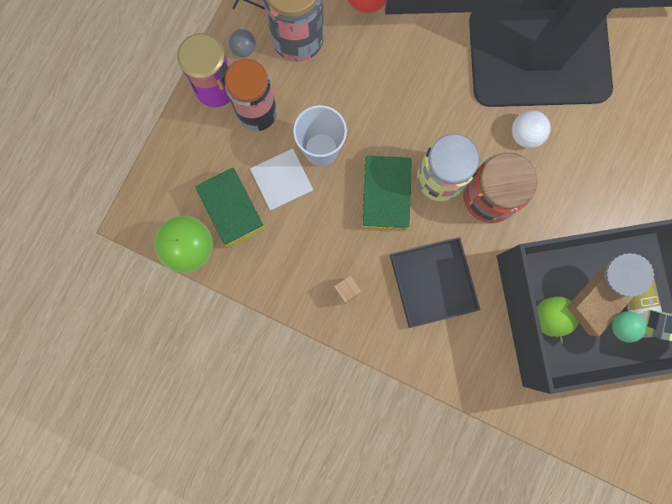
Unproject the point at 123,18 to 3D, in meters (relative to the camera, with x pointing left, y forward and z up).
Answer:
(0.681, 2.007, 0.748)

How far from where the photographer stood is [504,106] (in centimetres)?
98.9

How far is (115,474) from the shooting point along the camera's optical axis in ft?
5.968

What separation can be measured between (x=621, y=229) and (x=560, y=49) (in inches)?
11.12

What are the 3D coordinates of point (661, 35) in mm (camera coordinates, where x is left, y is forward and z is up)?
(-526, 1010, 349)

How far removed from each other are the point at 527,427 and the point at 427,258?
0.290 metres

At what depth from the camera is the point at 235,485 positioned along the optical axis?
1.817m

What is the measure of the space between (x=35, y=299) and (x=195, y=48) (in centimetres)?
130.7

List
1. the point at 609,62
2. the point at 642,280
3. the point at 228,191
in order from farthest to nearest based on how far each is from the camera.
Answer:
the point at 609,62
the point at 228,191
the point at 642,280

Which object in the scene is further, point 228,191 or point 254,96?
point 228,191

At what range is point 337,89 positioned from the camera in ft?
3.262

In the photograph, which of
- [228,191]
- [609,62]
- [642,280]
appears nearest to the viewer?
[642,280]

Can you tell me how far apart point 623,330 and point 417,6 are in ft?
1.707

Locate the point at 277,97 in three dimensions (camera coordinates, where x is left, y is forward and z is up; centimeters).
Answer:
(9.3, 99.2, 24.6)

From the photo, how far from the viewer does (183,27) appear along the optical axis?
2.004m

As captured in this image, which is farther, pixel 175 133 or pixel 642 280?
pixel 175 133

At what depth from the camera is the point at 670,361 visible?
0.892 metres

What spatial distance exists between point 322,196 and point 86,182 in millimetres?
1229

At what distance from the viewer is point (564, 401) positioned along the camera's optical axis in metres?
0.932

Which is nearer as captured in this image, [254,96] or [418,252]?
[254,96]

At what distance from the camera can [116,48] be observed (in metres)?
1.993

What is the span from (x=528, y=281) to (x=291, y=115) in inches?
17.42

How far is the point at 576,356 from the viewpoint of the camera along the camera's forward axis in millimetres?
938
